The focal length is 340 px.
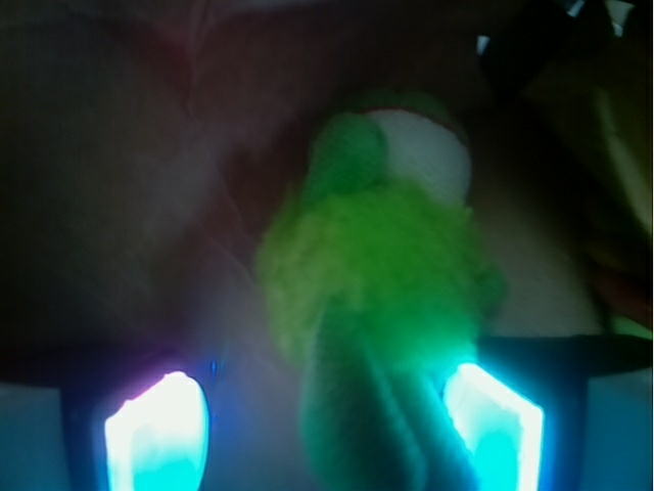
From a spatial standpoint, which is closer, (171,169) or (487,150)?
(171,169)

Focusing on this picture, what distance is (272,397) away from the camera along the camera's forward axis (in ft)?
0.234

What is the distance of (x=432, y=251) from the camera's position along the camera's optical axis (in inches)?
2.22

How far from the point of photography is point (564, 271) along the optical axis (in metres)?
0.080

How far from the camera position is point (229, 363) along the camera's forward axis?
0.072 meters

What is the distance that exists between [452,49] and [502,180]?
0.039 metres

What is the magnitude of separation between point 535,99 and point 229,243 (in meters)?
0.096

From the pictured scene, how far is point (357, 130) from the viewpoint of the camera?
0.058 metres

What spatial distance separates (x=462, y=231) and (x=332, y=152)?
1.07 inches

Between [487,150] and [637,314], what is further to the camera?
[487,150]

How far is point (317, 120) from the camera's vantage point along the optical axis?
75mm

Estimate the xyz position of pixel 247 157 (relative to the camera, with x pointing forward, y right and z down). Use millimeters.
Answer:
(71, -13, -20)

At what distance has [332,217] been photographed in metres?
0.056

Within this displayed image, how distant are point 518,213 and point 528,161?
0.018 meters

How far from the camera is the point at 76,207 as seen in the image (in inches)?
2.17

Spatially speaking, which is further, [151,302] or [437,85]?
[437,85]

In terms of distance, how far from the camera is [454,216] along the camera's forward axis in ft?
0.197

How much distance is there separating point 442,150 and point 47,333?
7.8cm

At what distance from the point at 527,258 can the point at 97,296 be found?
0.097m

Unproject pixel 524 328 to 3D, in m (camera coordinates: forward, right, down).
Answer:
(0.076, 0.050, 0.018)

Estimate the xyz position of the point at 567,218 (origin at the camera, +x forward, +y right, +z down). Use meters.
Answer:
(0.086, 0.068, -0.008)
